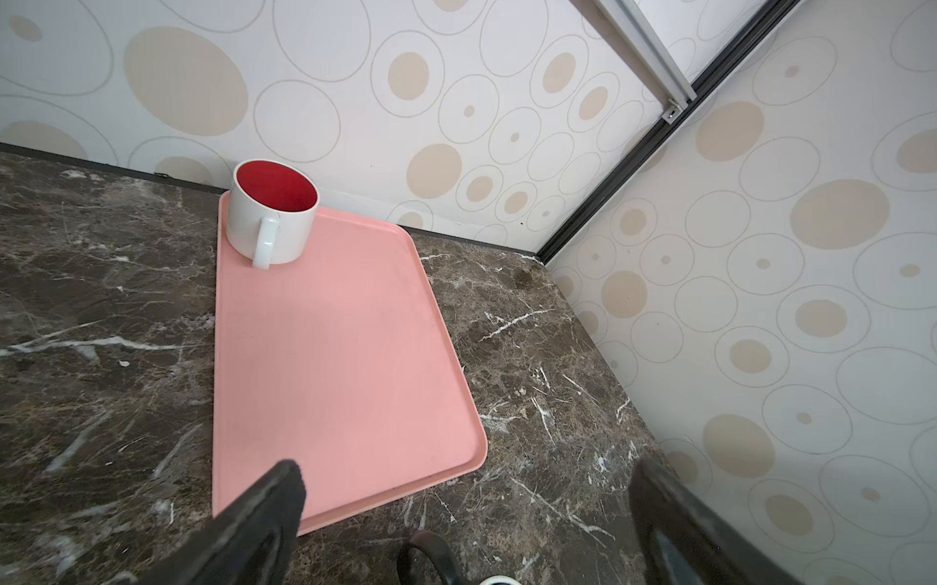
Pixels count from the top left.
Tell me how far into the scene the dark handle at pixel (431,543) sits, measured from the camera. Report lengths in cm.
roughly 23.7 centimetres
Checking: how far is the mug at pixel (274,196) from the tray at pixel (343,393), in cm?
roughly 23.5 centimetres
Quick one: depth of the rounded loop handle at pixel (268,224), in cm?
roughly 33.4 centimetres
